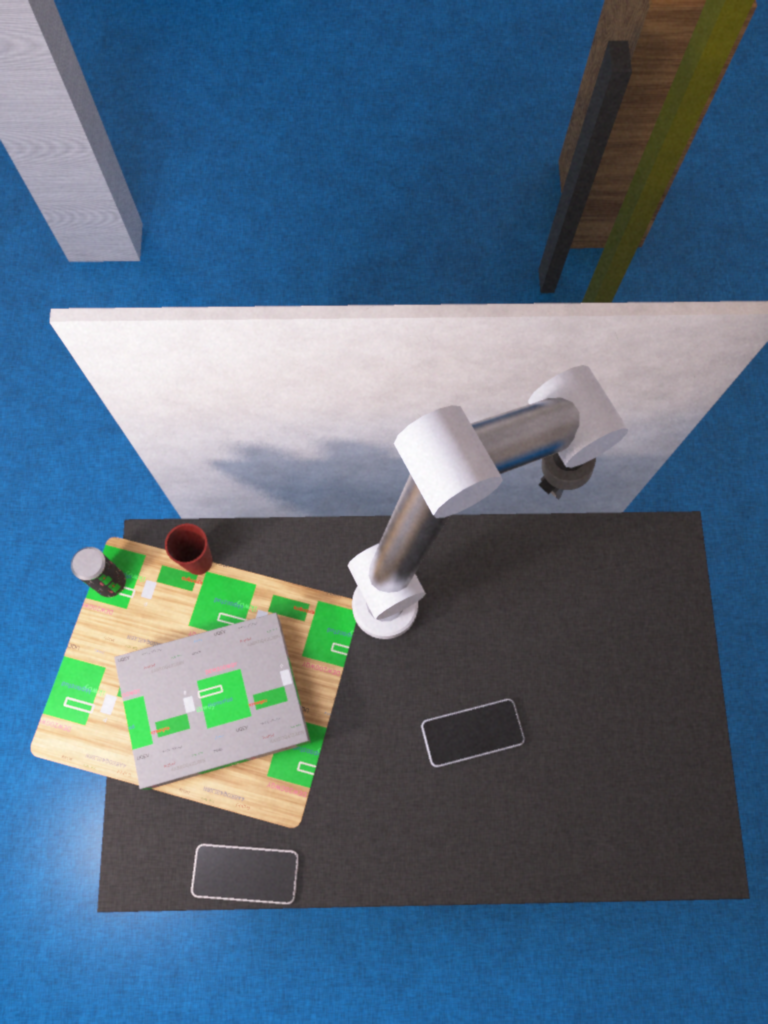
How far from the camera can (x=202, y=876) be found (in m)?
1.416

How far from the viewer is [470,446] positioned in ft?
3.117

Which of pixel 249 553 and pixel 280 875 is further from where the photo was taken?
pixel 249 553

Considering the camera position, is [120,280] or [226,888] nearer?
[226,888]

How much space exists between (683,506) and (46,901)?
173.9 centimetres

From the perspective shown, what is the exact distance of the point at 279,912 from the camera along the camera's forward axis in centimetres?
201.7

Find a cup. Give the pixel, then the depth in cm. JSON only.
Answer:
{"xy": [189, 548], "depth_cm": 155.8}

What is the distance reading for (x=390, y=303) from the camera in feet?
8.112

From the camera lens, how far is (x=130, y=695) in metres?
1.448

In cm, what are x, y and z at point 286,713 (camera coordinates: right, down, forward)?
(-15.2, 31.4, 144.2)

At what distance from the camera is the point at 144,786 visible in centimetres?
140.7

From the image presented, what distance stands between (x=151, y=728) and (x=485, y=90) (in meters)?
2.103

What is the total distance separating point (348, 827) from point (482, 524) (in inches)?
21.43

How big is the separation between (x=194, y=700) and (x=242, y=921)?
0.820 meters

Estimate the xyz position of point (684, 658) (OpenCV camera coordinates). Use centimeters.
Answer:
(49.7, 24.2, 153.3)

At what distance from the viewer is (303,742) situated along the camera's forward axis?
1.434 m

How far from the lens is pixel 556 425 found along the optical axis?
1028 mm
